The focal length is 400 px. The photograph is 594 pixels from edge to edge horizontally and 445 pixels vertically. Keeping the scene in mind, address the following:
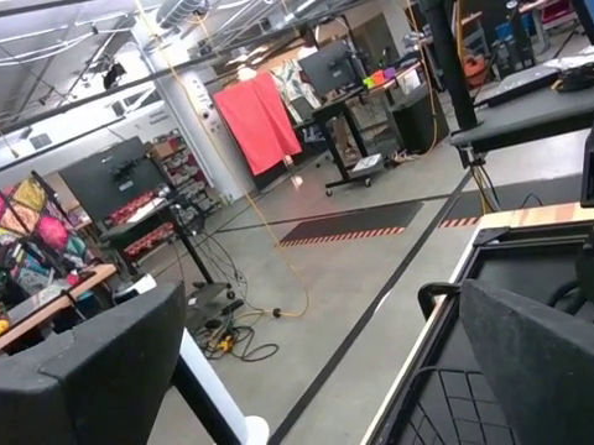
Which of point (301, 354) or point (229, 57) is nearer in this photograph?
point (301, 354)

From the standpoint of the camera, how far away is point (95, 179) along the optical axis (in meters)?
2.91

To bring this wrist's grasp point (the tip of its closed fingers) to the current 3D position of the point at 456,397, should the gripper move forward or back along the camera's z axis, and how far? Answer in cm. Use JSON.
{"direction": "forward", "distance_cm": 40.9}

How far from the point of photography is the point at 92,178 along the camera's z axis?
2.90 meters

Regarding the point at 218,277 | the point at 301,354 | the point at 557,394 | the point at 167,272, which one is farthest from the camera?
the point at 167,272

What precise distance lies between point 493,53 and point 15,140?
5.68 meters

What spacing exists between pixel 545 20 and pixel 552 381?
252.17 inches

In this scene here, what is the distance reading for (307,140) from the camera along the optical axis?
20.880 feet

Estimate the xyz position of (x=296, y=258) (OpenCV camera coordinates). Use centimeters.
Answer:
(-0.9, 32.6, 358.2)

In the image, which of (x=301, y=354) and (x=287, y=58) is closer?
(x=301, y=354)

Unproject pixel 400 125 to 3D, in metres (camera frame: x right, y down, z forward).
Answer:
(1.161, -1.095, 4.548)

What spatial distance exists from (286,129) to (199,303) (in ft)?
10.12

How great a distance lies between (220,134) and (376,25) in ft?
8.66

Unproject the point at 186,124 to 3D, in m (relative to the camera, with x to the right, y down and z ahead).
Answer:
(-1.622, -1.437, 5.829)

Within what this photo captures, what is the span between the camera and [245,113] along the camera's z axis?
5497mm

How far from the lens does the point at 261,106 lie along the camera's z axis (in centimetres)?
553.1

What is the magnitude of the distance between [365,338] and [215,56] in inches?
188.99

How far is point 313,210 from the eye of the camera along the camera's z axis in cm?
453.1

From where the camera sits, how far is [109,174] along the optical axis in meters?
2.97

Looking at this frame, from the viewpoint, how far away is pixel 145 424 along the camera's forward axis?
82mm

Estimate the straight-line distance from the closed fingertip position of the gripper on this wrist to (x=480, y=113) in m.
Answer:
1.25

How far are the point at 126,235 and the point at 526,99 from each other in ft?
9.43

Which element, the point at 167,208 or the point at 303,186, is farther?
the point at 303,186

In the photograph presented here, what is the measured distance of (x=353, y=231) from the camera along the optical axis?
352.1 cm

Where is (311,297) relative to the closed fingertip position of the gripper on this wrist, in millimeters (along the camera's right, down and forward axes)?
(90, 510, 2731)

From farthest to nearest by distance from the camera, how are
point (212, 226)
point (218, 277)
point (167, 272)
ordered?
point (212, 226) → point (167, 272) → point (218, 277)

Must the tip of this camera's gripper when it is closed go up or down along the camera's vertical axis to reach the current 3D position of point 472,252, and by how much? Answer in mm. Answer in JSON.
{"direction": "down", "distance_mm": 40}
